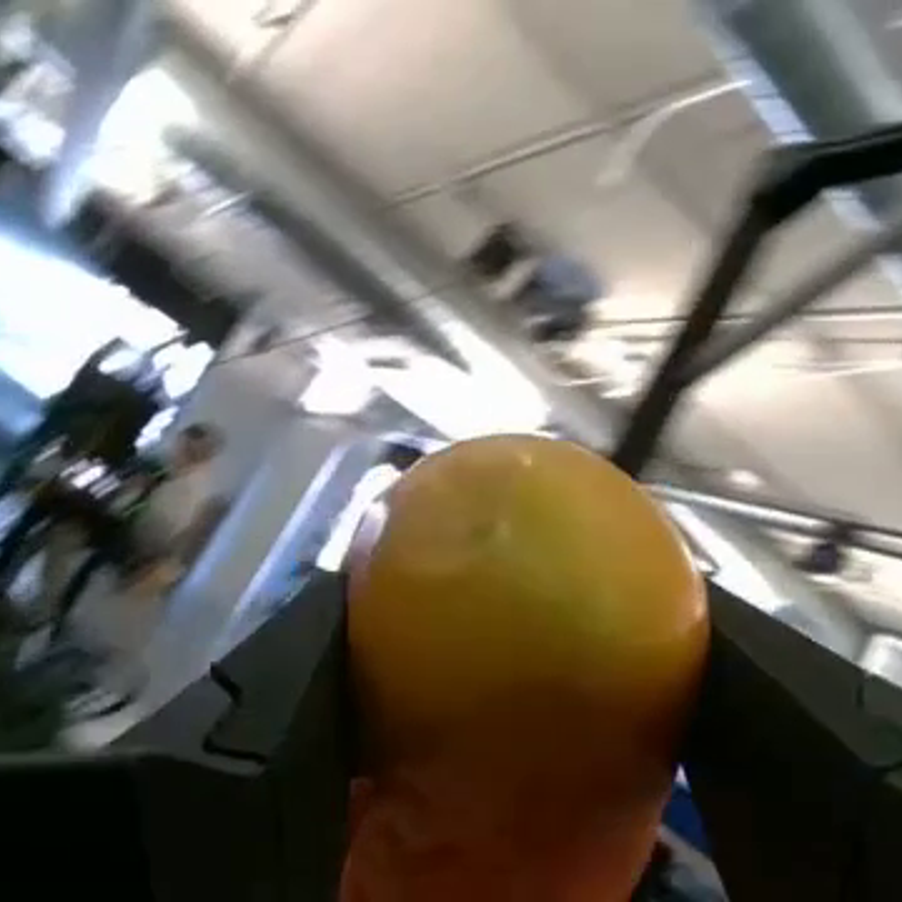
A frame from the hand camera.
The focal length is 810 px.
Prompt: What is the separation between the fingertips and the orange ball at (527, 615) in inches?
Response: Close to 1.2 in.

